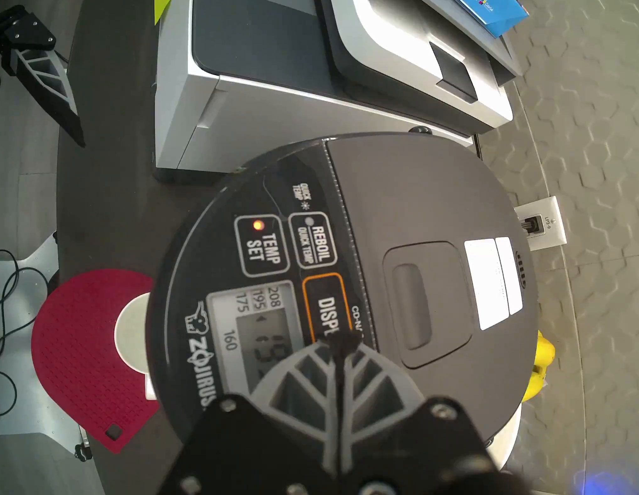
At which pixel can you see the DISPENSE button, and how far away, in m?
(325, 303), 0.117 m

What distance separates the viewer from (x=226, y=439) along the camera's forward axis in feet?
0.203

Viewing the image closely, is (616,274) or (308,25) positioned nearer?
(308,25)

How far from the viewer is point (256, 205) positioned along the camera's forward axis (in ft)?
0.370

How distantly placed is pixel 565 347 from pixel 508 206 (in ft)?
1.168

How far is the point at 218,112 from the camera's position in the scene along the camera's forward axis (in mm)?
279

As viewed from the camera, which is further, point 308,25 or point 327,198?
point 308,25

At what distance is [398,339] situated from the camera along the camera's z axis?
0.438ft

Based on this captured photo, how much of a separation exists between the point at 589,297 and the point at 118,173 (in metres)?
0.677

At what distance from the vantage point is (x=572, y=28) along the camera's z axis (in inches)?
14.29

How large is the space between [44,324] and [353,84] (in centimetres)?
41.9

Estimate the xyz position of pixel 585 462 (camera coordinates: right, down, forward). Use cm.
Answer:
(43.2, 34.8, 37.2)

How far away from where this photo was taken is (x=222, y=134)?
319mm

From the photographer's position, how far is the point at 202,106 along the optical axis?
266mm

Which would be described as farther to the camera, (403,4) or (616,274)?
(616,274)

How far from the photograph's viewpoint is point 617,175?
348 millimetres

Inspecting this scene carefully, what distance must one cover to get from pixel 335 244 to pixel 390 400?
67mm

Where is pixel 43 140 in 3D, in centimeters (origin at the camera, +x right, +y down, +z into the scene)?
(-104.9, -41.3, 100.8)
